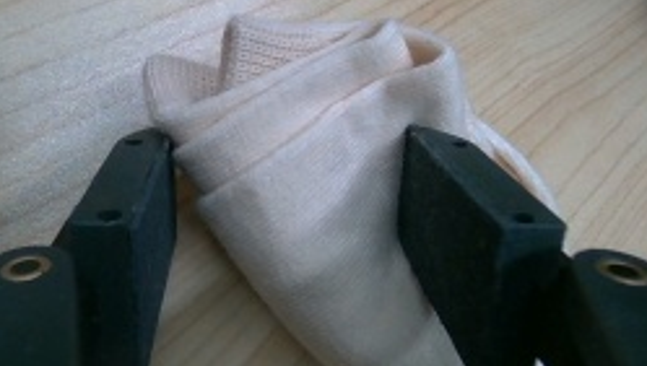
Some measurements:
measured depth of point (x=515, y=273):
73 millimetres
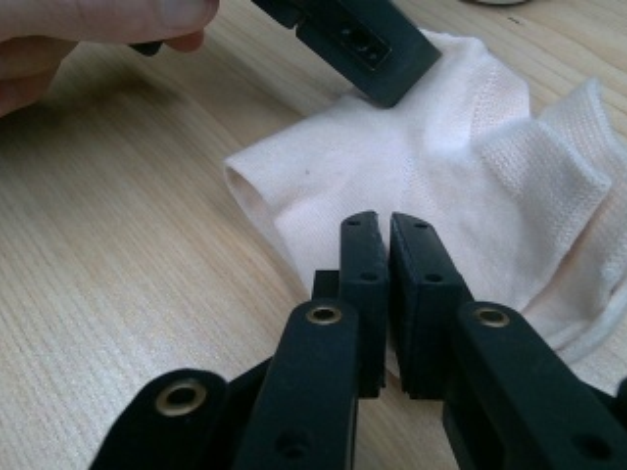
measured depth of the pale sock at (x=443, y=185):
102 millimetres
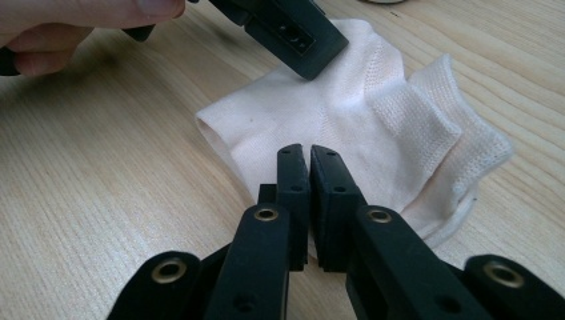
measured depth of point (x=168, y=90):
148 millimetres
